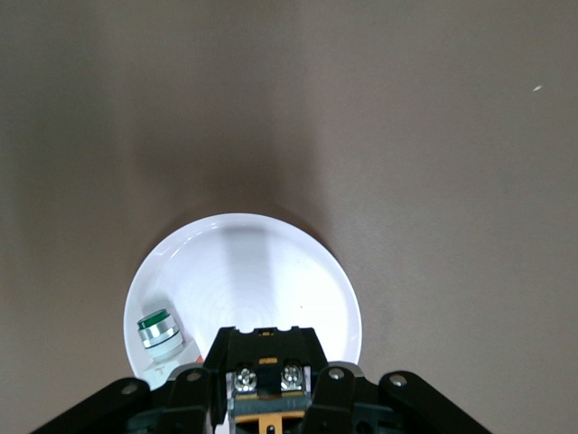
| range to the surface at x=301, y=281 | 10.7 inches |
| the surface at x=119, y=226–the surface at x=460, y=171 distance | 10.7 inches |
| the surface at x=324, y=388 observed depth | 4.2 inches |
| range the surface at x=324, y=388 to the surface at x=540, y=115 | 10.6 inches |
| farther from lens, the surface at x=470, y=215 or the surface at x=298, y=330 | the surface at x=470, y=215 |
